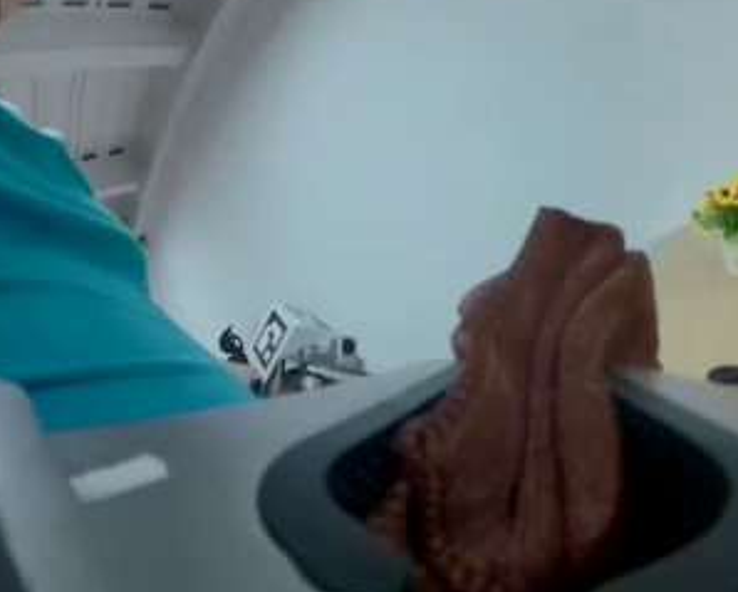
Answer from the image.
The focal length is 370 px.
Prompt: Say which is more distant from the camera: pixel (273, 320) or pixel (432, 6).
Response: Pixel (432, 6)

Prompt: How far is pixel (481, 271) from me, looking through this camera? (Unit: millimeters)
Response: 1306 millimeters

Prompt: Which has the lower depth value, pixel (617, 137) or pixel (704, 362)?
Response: Pixel (704, 362)

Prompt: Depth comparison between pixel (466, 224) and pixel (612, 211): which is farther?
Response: Pixel (466, 224)

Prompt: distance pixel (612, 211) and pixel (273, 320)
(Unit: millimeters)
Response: 932 millimeters

